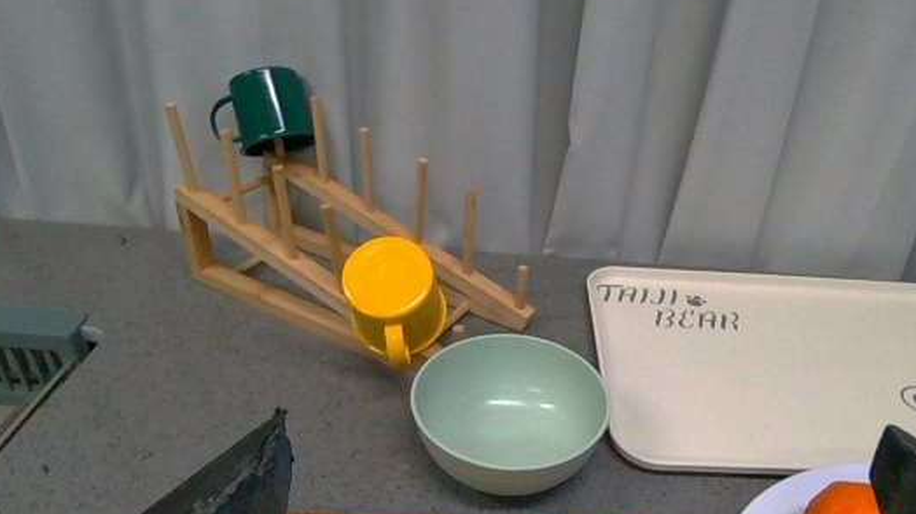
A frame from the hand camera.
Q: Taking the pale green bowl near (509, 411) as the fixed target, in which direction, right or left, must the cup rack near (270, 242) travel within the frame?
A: right
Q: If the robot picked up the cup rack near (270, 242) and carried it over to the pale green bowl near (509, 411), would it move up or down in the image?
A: down
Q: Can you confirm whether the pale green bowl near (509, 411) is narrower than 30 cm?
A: yes
